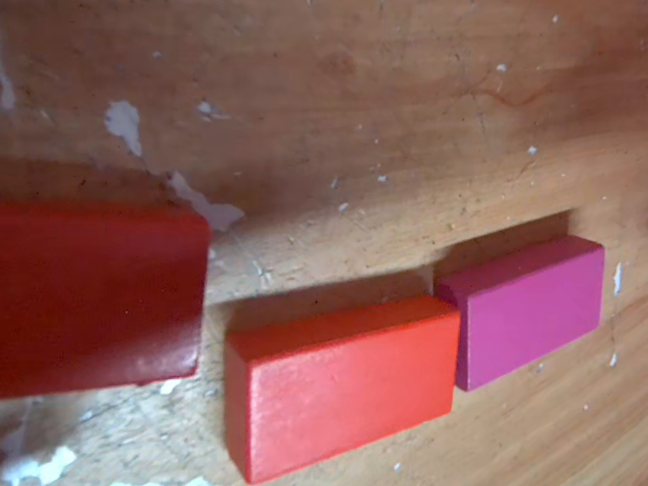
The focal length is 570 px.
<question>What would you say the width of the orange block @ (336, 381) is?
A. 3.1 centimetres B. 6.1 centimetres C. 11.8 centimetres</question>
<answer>A</answer>
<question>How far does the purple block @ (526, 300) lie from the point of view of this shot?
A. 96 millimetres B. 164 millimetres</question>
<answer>B</answer>
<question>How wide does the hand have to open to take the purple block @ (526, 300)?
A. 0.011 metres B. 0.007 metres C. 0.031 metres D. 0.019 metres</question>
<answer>C</answer>
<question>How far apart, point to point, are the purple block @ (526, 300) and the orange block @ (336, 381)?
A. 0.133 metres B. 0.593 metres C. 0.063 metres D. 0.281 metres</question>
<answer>C</answer>
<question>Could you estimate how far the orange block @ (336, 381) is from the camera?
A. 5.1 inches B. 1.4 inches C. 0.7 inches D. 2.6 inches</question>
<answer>A</answer>
